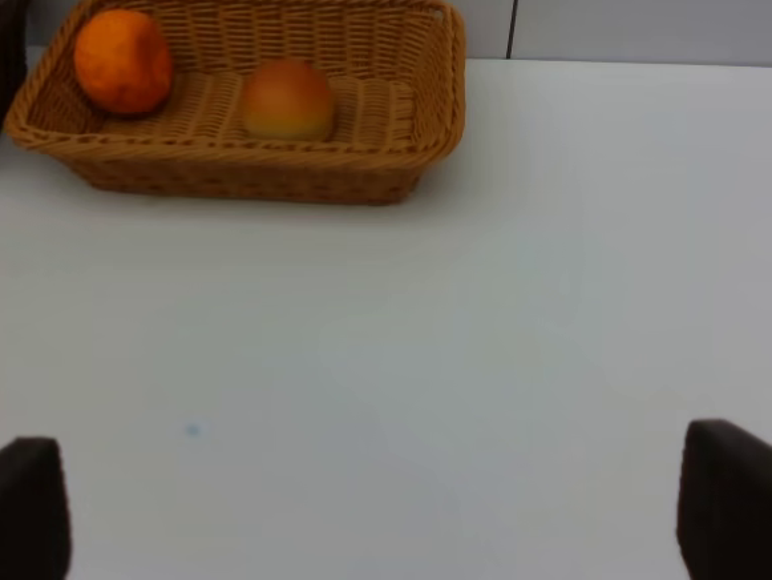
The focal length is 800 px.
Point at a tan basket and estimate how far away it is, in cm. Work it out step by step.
Pixel: (255, 174)
Opposite edges: (20, 89), (463, 102)
Size in the image = sqrt((463 - 20)^2 + (102 - 89)^2) = 443 px
Physical size ≈ 29.4 cm
Distance = focal length * physical size / size in the image = 800 * 29.4 / 443 = 53.1 cm
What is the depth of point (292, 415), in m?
0.43
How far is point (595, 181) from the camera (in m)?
0.56
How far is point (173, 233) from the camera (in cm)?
53.5
